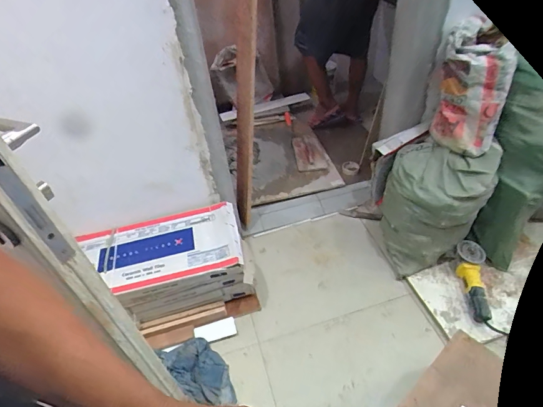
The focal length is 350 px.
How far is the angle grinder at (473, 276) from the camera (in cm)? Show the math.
Edge pixels: (468, 240), (476, 322)
Actual span ≈ 29.8 cm
Apparent span = √((476 − 468)² + (322 − 240)²) = 82 px
Depth = focal length × actual span / apparent span = 350 × 29.8 / 82 = 127.2 cm
